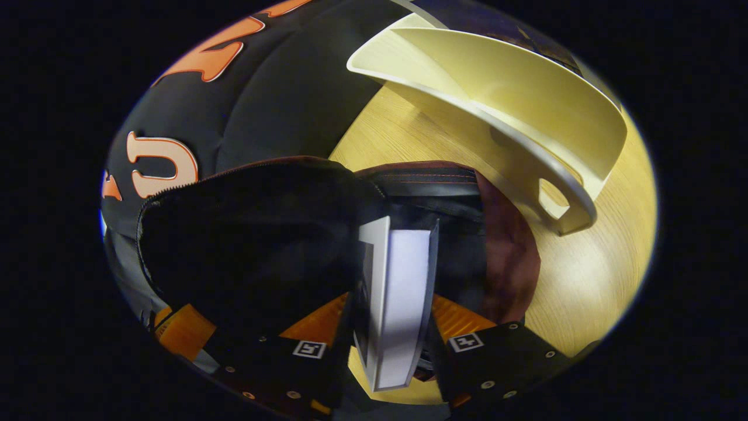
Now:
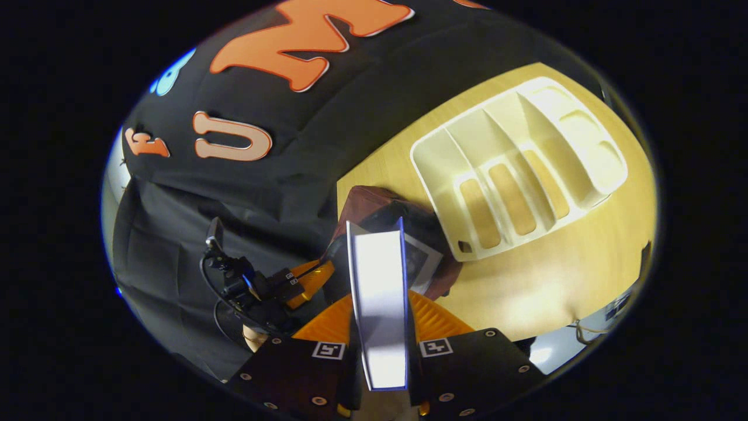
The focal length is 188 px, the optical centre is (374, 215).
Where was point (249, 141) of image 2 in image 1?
[173, 166]
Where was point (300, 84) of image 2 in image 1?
[212, 72]
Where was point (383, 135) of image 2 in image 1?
[332, 122]
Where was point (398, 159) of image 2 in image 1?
[361, 145]
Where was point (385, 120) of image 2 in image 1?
[328, 97]
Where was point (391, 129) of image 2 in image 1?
[340, 111]
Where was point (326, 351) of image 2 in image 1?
on the gripper
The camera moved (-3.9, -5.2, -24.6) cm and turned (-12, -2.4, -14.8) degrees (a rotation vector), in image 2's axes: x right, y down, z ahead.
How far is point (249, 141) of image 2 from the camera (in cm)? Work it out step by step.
Match in image 1: (173, 166)
Lens distortion: too large to triangulate
Depth by eye ≈ 44.3 cm
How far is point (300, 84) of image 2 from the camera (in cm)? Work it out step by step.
Match in image 1: (212, 72)
Lens distortion: too large to triangulate
Depth by eye ≈ 31.4 cm
